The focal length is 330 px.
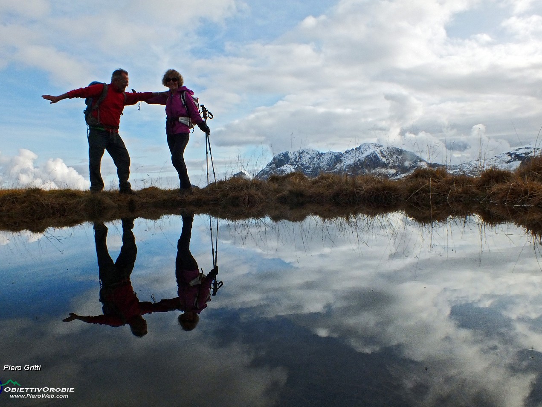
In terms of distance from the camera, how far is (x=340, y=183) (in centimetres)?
743

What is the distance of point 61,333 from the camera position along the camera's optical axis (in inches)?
54.5

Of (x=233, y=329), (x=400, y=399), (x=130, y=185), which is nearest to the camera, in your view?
(x=400, y=399)

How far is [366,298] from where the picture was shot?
1645 mm

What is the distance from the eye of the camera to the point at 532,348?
113 centimetres

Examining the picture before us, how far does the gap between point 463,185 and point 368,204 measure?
1770 millimetres

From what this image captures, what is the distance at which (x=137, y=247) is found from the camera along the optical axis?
10.1 feet

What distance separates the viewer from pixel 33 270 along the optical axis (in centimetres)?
243

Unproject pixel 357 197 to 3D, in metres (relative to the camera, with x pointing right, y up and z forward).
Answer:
(1.83, 0.13, 7.11)

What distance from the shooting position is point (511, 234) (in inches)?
118

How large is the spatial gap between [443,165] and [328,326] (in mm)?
7193

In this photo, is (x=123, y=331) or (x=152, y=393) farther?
(x=123, y=331)

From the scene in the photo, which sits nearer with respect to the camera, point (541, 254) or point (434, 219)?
point (541, 254)

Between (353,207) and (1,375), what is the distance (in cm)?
583

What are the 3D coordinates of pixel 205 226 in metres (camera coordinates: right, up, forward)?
(-0.86, -0.30, 4.37)

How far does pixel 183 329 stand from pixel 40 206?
259 inches

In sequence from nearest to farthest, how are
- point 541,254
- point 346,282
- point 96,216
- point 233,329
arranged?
point 233,329 → point 346,282 → point 541,254 → point 96,216

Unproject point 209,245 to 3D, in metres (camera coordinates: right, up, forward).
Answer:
(-0.57, -0.39, 3.11)

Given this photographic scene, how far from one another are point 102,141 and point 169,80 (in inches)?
69.6

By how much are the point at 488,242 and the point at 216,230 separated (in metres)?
2.75

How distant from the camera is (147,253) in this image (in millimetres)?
2841

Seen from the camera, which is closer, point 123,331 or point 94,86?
point 123,331

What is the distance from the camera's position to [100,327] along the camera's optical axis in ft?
4.68
